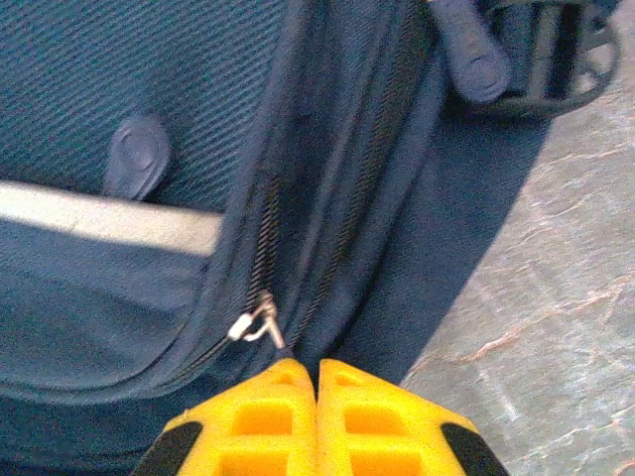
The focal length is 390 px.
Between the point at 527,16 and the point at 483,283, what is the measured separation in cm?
9.0

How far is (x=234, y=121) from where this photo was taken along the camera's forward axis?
0.289ft

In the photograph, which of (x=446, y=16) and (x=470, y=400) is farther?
(x=470, y=400)

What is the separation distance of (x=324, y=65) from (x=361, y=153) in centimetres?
2.3

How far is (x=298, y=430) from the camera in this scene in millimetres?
62

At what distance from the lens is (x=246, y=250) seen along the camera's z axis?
0.095 metres

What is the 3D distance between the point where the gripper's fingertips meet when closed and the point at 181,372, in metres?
0.037

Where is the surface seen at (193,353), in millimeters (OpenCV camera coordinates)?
(-32, 30, 97)

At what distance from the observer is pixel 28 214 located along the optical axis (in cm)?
9.3

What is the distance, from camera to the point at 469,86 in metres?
0.098

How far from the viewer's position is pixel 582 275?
141mm

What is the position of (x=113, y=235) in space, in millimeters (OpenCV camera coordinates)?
(-51, 0, 94)

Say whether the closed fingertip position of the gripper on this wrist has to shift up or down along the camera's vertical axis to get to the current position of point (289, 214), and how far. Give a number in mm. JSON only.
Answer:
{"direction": "up", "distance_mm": 40}

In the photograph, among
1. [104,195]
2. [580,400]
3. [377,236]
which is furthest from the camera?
[580,400]

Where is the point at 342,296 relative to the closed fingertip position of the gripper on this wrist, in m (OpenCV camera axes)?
(0.006, -0.017, 0.023)

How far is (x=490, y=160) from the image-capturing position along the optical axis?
0.418 feet

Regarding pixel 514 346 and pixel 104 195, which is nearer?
pixel 104 195

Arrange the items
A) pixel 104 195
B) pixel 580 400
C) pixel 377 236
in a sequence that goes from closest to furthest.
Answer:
pixel 104 195 → pixel 377 236 → pixel 580 400

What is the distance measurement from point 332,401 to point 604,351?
119mm

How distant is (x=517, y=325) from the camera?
0.472 ft

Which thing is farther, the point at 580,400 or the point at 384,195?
the point at 580,400

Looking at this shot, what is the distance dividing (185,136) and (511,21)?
9.2 cm

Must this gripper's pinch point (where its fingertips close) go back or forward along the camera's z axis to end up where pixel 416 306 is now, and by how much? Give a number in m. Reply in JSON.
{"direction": "forward", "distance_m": 0.034}

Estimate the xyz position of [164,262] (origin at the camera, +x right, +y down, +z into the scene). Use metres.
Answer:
(-0.039, 0.007, 0.095)

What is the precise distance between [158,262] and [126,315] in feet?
0.062

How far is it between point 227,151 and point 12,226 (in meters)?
0.056

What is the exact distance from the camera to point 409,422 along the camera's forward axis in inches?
2.60
